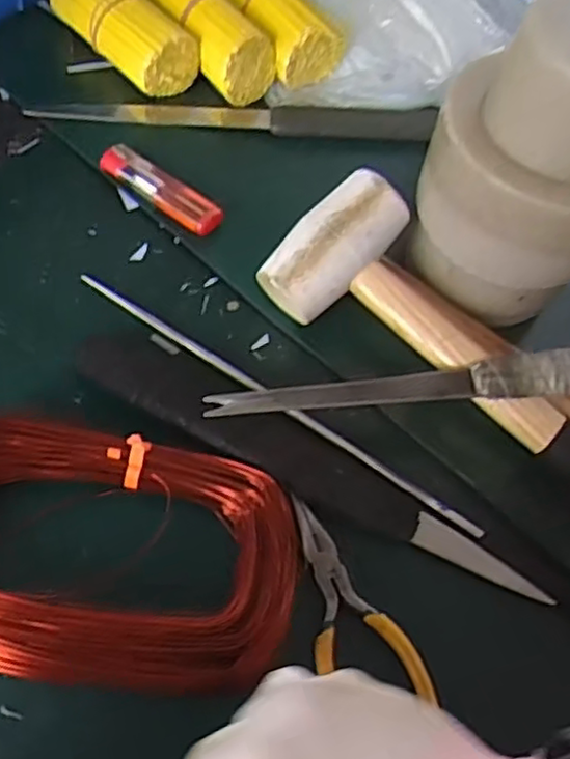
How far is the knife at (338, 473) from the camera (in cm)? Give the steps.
Opposite edges: (88, 340), (552, 599)
Physical size across the line of sight ≈ 27.6 cm
Size in the image = sqrt((552 - 88)^2 + (599 - 340)^2) = 531 px
Focal length ≈ 730 px
Distance from the camera = focal length * physical size / size in the image = 730 * 27.6 / 531 = 37.9 cm
